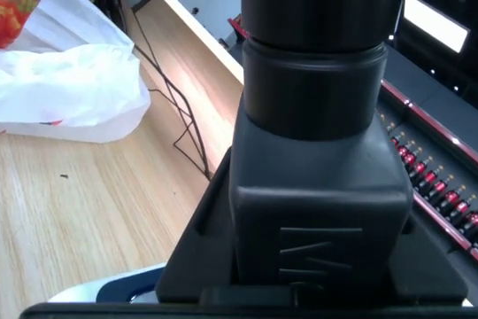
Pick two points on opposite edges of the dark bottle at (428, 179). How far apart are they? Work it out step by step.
Real span ≈ 20.3 cm
Opposite edges: (418, 191), (442, 165)
Span in pixels = √((442 - 418)² + (191 - 165)²) = 35 px
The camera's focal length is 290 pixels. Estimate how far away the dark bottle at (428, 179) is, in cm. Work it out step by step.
Depth = focal length × real span / span in pixels = 290 × 20.3 / 35 = 168.2 cm
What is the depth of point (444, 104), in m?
1.802
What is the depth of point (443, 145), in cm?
165.3
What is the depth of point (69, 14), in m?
0.351
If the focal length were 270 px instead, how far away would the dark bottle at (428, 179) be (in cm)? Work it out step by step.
Depth = focal length × real span / span in pixels = 270 × 20.3 / 35 = 156.6 cm
